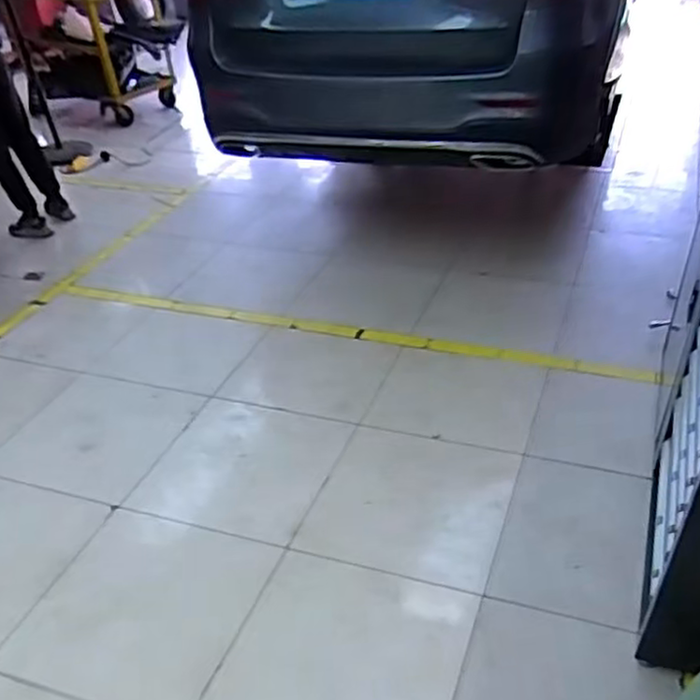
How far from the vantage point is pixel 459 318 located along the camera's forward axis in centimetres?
268.8

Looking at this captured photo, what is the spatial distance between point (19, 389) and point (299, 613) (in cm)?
132.1

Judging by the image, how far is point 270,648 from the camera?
1.646m

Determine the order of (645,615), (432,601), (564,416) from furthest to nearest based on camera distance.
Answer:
(564,416) → (432,601) → (645,615)

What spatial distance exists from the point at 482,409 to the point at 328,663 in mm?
1051

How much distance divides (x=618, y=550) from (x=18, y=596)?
162.8cm

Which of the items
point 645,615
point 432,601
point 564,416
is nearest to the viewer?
point 645,615

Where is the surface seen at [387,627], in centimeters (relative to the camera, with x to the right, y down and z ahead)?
(9.7, 71.3, 163.3)

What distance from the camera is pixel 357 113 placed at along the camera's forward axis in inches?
108.32

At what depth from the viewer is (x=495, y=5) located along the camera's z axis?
7.682 feet

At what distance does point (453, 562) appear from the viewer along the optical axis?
6.007 ft

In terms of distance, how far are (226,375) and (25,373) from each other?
2.208ft

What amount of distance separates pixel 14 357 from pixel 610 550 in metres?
2.112

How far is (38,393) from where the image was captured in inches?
93.88

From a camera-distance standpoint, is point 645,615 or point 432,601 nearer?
point 645,615

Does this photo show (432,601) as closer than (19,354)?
Yes

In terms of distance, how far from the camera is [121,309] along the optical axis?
2.826 metres

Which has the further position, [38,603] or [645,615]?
[38,603]

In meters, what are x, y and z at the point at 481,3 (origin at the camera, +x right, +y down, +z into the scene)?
(0.428, -1.068, 2.356)

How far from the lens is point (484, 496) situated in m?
1.990

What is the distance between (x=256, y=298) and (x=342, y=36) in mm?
993

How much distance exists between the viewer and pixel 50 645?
1722 mm

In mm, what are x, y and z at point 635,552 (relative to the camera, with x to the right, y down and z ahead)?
(750, 533, 1664)
